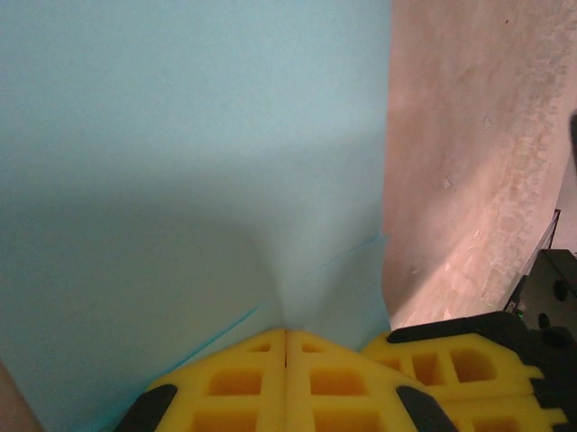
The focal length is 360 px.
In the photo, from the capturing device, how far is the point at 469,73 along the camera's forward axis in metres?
0.149

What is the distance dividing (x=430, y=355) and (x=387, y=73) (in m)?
0.084

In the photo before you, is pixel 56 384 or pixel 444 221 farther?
pixel 444 221

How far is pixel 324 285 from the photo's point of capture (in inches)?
4.06

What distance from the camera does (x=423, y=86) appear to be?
0.121 metres

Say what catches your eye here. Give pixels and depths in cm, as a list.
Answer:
- paper (181, 162): 6.1 cm

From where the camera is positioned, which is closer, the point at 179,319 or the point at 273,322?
the point at 179,319

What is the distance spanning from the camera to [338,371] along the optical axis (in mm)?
72

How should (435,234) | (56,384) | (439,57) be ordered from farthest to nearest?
(435,234), (439,57), (56,384)

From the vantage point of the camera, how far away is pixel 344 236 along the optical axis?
10.6 centimetres

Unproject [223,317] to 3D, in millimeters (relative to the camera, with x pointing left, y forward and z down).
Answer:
(13, 77, 21)

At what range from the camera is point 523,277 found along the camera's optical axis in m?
0.458

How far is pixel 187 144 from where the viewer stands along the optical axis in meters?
0.061

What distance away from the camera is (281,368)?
0.071 metres

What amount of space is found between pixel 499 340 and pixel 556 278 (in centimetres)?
3.2

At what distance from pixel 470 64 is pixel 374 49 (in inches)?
3.07

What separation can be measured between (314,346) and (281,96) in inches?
2.21

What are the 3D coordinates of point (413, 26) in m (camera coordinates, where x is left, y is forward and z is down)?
(-0.040, 0.107, -0.059)
